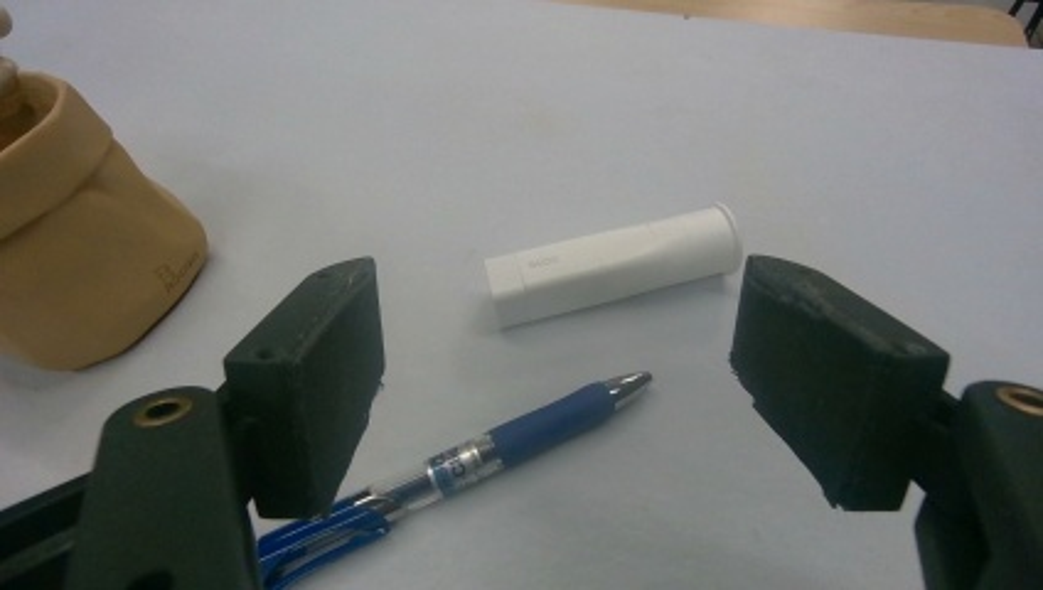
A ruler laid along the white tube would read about 8 centimetres.
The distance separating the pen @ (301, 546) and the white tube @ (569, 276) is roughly 11 centimetres.
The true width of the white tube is 2 centimetres.
